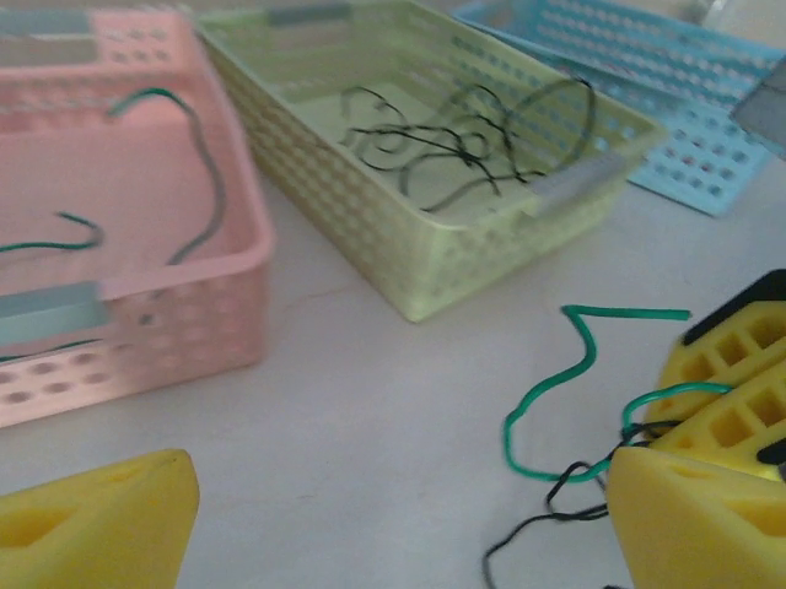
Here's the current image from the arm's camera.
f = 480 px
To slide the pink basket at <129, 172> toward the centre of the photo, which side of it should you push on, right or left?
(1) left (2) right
(1) left
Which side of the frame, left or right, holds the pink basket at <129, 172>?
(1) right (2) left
(2) left
